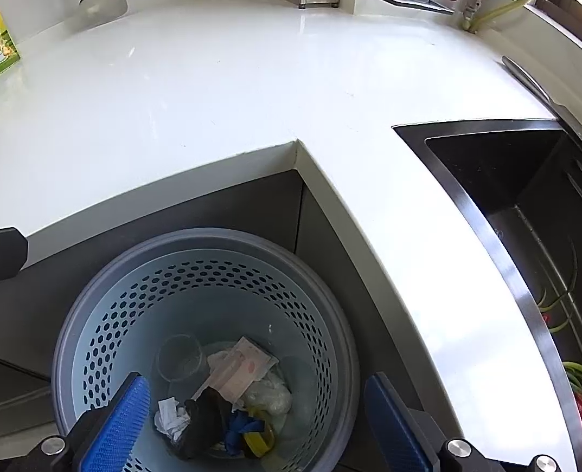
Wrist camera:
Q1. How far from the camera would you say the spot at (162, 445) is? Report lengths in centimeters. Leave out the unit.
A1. 33.1

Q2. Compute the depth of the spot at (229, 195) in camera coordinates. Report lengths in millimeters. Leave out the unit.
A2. 311

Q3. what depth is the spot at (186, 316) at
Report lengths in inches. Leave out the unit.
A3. 15.6

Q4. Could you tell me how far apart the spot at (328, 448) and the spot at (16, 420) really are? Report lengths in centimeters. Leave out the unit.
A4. 91.2

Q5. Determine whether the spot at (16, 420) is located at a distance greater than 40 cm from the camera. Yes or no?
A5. yes

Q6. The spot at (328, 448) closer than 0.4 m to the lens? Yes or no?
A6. yes

